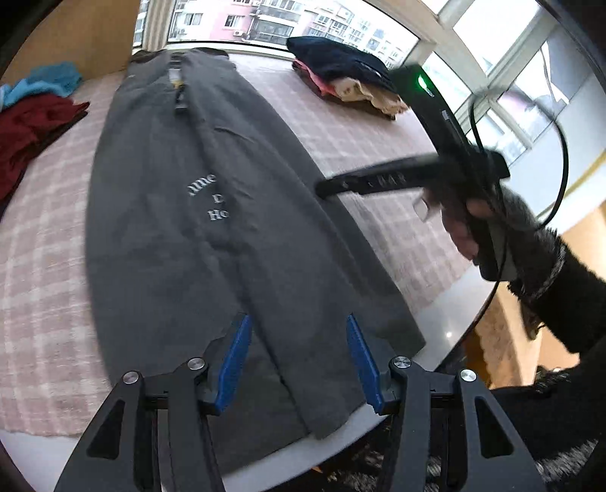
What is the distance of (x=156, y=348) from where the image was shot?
0.111 m

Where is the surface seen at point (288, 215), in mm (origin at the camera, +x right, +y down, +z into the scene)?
(-10, -31, 180)

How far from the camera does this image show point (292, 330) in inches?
5.63

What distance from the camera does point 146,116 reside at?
0.182 meters

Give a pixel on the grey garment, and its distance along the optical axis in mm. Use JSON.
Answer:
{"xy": [212, 242], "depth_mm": 155}

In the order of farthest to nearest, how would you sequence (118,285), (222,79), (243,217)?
1. (222,79)
2. (243,217)
3. (118,285)

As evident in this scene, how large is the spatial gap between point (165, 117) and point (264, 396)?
278mm

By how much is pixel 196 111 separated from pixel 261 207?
145mm

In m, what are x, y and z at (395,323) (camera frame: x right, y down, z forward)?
(0.080, 0.057, 0.178)

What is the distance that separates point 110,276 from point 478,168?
0.825 ft

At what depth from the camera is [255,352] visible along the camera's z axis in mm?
132

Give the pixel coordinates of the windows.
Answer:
[522,94]

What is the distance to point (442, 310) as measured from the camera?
8.59 inches

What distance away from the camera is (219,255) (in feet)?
0.500

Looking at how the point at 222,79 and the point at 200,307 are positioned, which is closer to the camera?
the point at 200,307

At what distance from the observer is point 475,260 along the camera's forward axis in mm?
155

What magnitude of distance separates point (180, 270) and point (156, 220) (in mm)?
45

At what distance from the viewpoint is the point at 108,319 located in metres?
0.105

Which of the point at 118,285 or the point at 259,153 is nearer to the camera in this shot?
the point at 118,285
